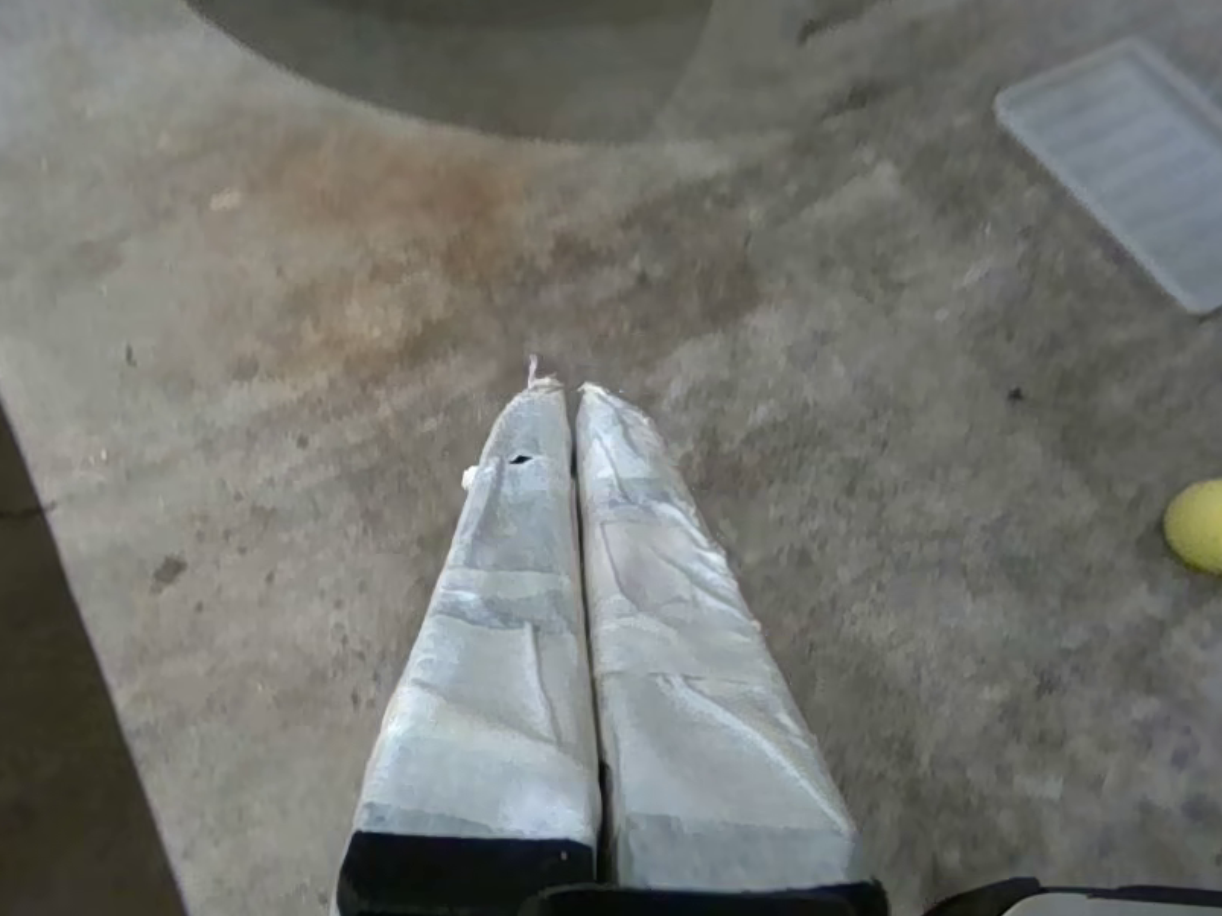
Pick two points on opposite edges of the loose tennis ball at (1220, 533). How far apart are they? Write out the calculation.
Physical span ≈ 7.1 cm
Edge pixels: (1220, 478), (1220, 577)
Span in pixels = 577 - 478 = 99 px
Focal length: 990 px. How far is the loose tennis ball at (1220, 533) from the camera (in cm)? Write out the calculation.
Distance from the camera = focal length * physical span / span in pixels = 990 * 7.1 / 99 = 71.0 cm
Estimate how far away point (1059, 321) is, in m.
0.823
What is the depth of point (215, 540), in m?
0.741
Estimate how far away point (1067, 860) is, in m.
0.649
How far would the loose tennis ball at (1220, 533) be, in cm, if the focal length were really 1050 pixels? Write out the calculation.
Distance from the camera = focal length * physical span / span in pixels = 1050 * 7.1 / 99 = 75.3 cm
